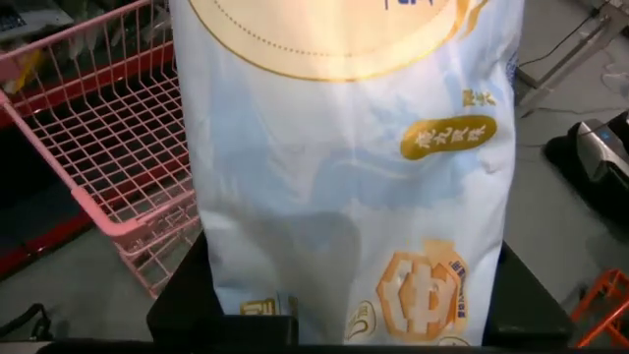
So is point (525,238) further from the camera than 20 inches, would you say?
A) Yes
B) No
A
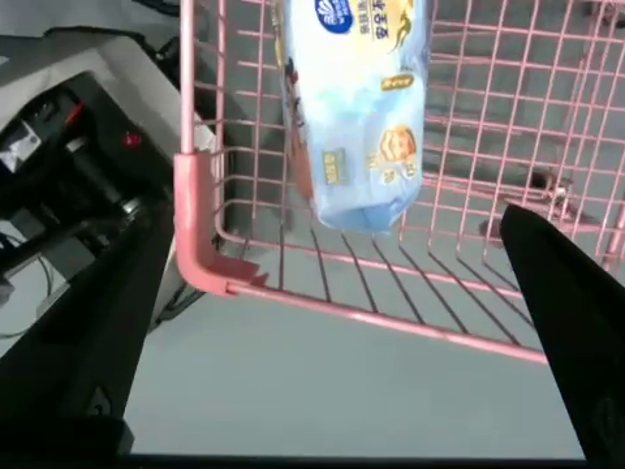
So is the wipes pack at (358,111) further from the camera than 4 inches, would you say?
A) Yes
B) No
A
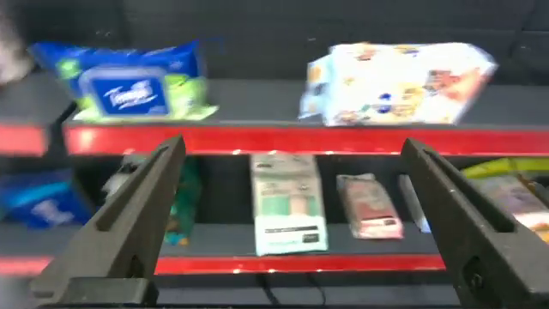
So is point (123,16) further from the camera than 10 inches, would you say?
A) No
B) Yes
B
